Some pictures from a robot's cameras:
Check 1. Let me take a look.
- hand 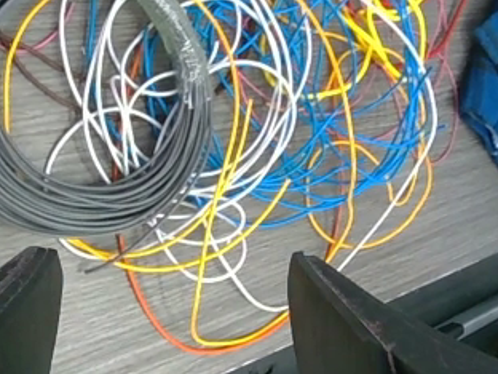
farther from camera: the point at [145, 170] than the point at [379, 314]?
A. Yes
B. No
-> A
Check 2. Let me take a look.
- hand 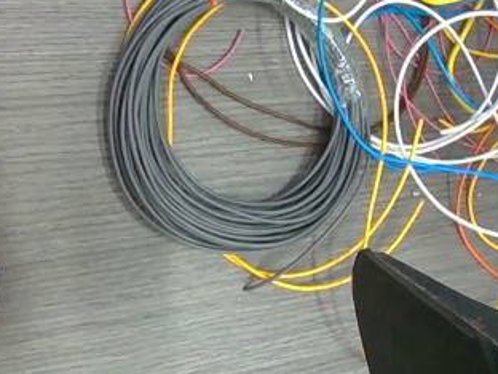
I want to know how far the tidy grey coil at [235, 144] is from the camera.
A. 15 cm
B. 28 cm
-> B
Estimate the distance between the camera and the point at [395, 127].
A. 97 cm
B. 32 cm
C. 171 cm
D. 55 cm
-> B
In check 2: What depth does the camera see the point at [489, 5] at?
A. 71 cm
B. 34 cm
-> B
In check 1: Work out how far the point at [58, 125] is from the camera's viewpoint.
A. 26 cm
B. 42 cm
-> A
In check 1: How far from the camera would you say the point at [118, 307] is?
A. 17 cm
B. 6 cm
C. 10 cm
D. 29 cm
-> D
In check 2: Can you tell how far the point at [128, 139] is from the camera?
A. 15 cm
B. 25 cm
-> B
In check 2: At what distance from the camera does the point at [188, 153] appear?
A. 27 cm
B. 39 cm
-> A
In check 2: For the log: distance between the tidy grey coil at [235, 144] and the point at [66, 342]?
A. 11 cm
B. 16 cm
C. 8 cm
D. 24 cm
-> A
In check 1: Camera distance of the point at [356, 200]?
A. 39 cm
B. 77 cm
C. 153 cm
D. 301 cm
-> A
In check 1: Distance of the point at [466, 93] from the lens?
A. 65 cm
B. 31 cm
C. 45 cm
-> C
